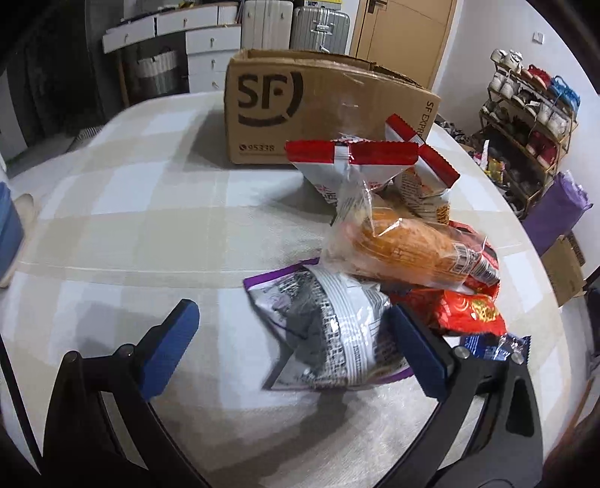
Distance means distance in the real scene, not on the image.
The point at (304, 104) lies at a distance from the point at (188, 201) of about 14.3 cm.
The vector from the point at (265, 101) to the point at (256, 249) has a length of 13.8 cm.
The point at (265, 101) sits 18.9 cm from the camera.
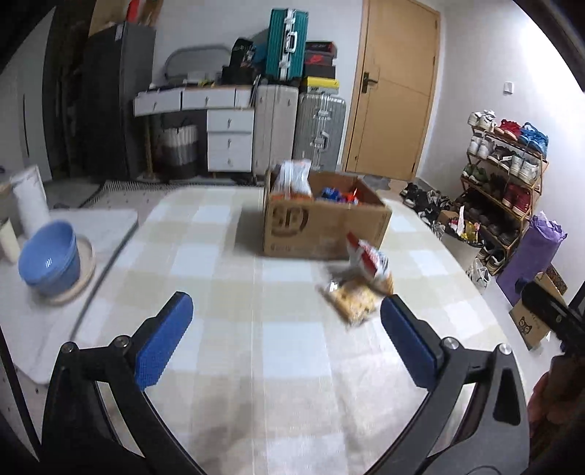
The point at (146, 142) lies at a distance from the point at (418, 195) of about 298.0 cm.
The vector from the point at (458, 173) to the point at (445, 194) has a length of 35.5 cm.
The point at (425, 331) sits 7.5 cm from the camera.
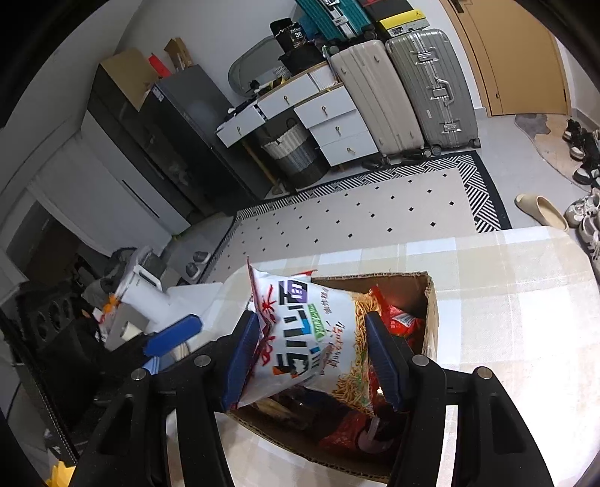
The point at (328, 298) lies at a distance from the point at (303, 115) of about 171.7 cm.
The vector from the point at (318, 136) to the point at (296, 98) has a length of 35.3 cm.
The point at (369, 405) sits 10.4 cm from the camera.
